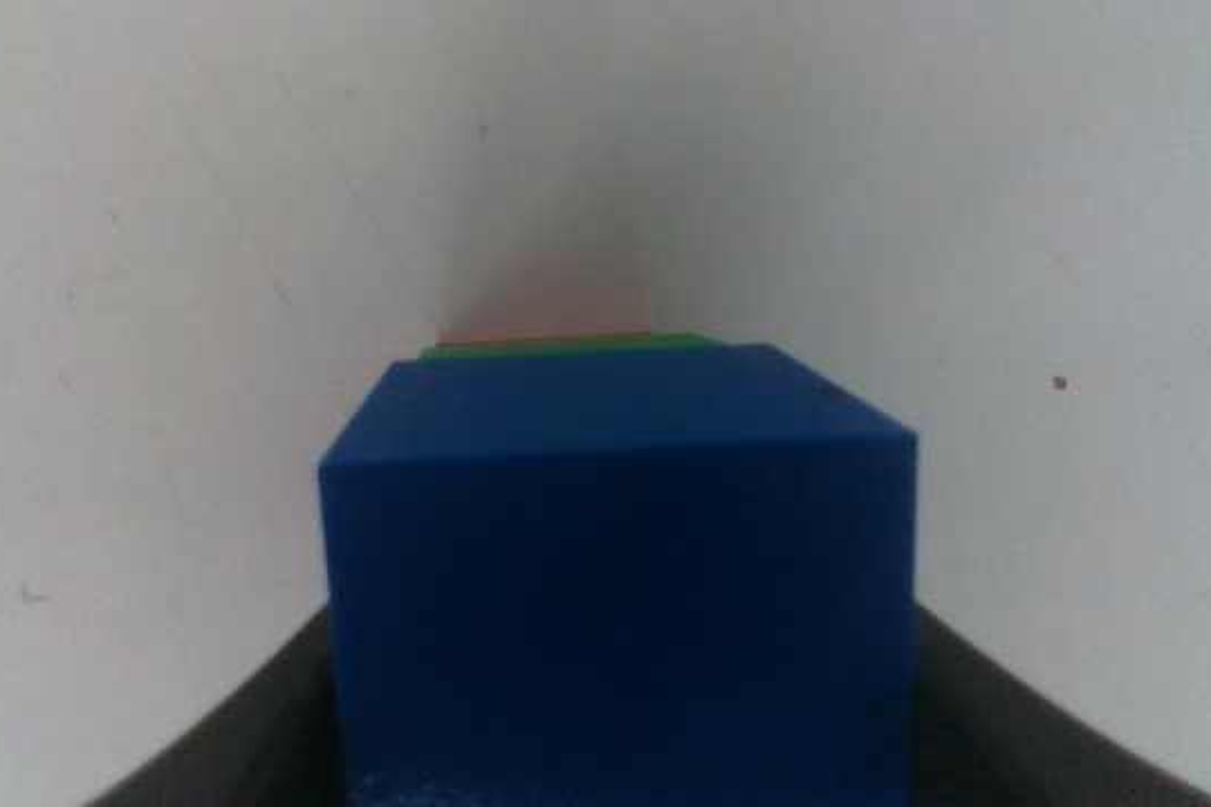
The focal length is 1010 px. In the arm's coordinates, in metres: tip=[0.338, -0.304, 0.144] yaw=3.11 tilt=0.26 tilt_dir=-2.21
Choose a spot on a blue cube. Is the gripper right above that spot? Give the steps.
Blue cube: at (620, 516)
Where the gripper would land: (611, 668)
Offset right in the picture ~ -0.004 m
Offset up in the picture ~ 0.027 m
Picture right, in the arm's axes = (cos(yaw), sin(yaw)) = (cos(3.11), sin(3.11)) = (-1.000, 0.032)
Picture up, in the arm's axes = (-sin(yaw), cos(yaw)) = (-0.032, -1.000)
Move = offset right * picture right + offset up * picture up = -0.004 * (-1.000, 0.032) + 0.027 * (-0.032, -1.000) = (0.003, -0.027) m
Goal = tip + move = (0.338, -0.304) + (0.003, -0.027) = (0.341, -0.331) m
Length of the move = sqrt(0.003**2 + (-0.027)**2) = 0.027 m
Lined up (within 0.02 m)? 0.027 >= 0.02, so no
